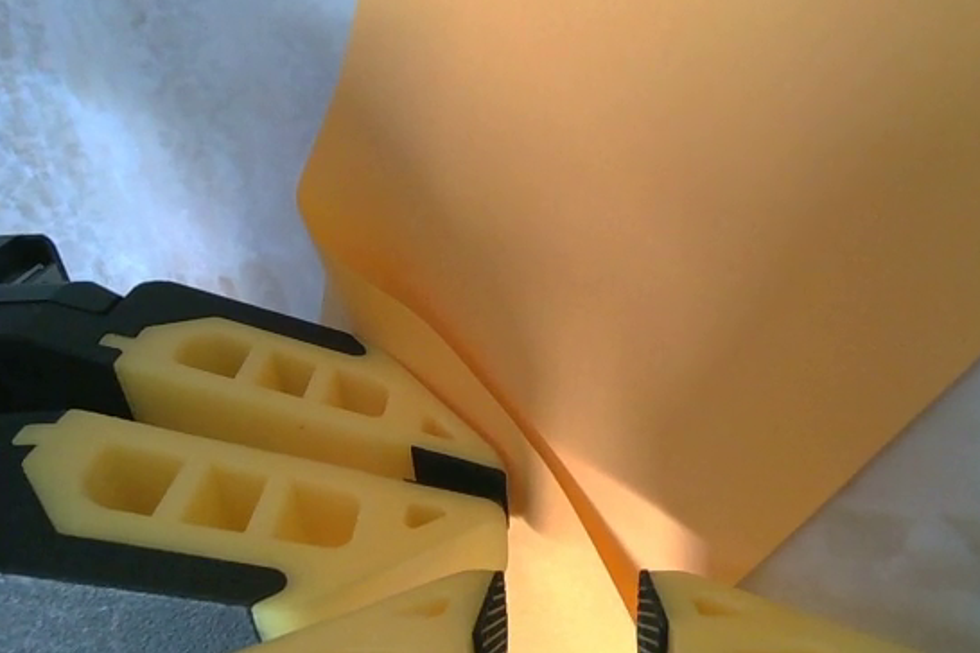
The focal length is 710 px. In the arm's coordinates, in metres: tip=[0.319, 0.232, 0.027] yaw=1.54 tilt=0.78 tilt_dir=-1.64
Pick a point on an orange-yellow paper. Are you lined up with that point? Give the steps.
Orange-yellow paper: at (718, 173)
Going straight down, the gripper lands at: (653, 543)
Gap right in the picture: about 0.006 m
Gap up in the picture: about 0.055 m
Picture right, in the arm's axes = (cos(yaw), sin(yaw)) = (cos(1.54), sin(1.54)) = (0.031, 1.000)
Picture up, in the arm's axes = (-sin(yaw), cos(yaw)) = (-1.000, 0.031)
Move = gap right * picture right + gap up * picture up = 0.006 * (0.031, 1.000) + 0.055 * (-1.000, 0.031) = (-0.055, 0.008) m
Goal = tip + move = (0.319, 0.232) + (-0.055, 0.008) = (0.264, 0.240) m
Length of the move = sqrt((-0.055)^2 + 0.008^2) = 0.056 m
Lined up (within 0.02 m)? 0.056 >= 0.02, so no
